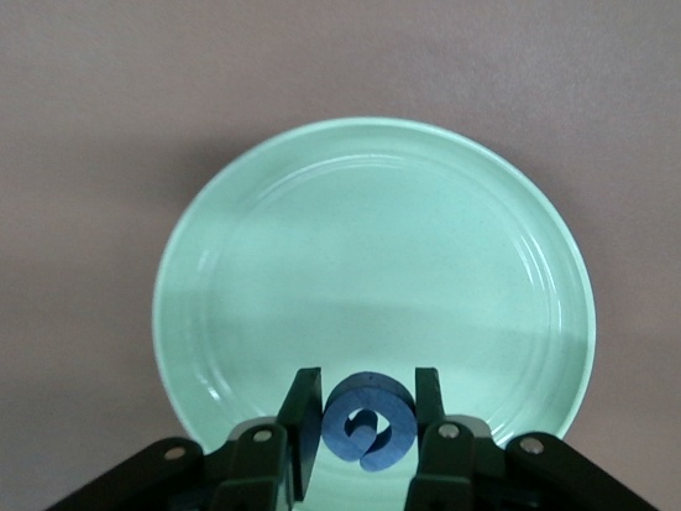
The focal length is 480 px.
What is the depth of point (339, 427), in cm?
14.8
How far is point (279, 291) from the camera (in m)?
0.232
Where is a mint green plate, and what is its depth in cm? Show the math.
Pixel: (380, 245)
Opposite edges: (156, 286), (587, 278)
Size in the image = sqrt((587 - 156)^2 + (286 - 278)^2) = 431 px
True size ≈ 18.8 cm
Distance from the camera = focal length * true size / size in the image = 480 * 18.8 / 431 = 20.9 cm
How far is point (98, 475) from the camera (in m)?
0.259
